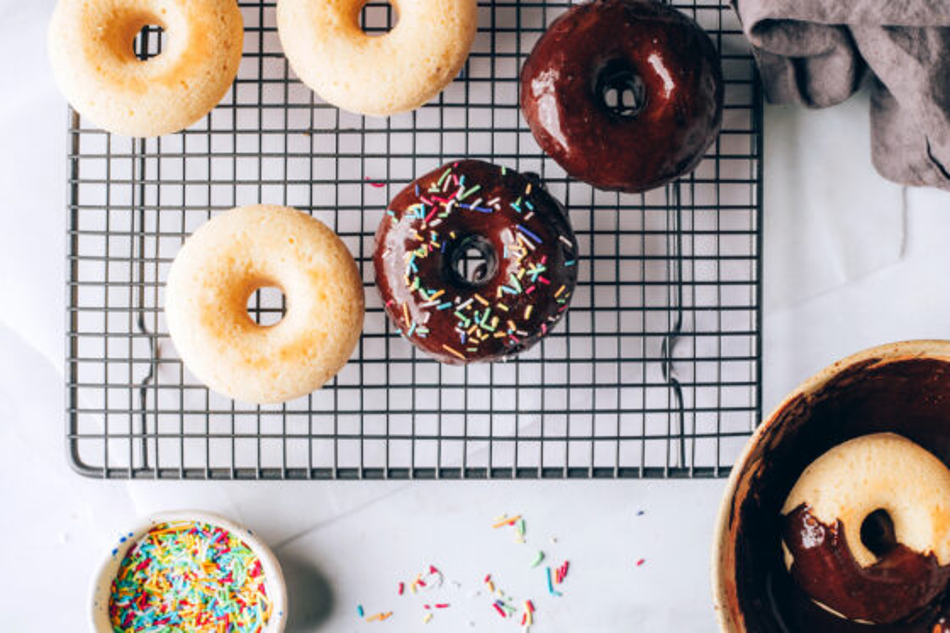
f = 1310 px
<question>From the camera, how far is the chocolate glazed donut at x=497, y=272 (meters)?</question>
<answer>0.523 meters</answer>
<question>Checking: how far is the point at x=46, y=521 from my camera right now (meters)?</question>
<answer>0.595 meters</answer>
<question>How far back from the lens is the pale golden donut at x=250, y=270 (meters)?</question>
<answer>0.528 meters</answer>
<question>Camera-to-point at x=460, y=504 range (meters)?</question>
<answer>0.589 meters</answer>
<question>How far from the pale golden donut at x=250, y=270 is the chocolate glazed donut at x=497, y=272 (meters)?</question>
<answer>0.100 meters</answer>
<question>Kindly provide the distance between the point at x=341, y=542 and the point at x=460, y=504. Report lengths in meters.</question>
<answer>0.056 meters</answer>
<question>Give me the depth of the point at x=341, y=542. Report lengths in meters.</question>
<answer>0.588 meters</answer>
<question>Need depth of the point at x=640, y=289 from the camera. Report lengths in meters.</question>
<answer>0.577 meters</answer>
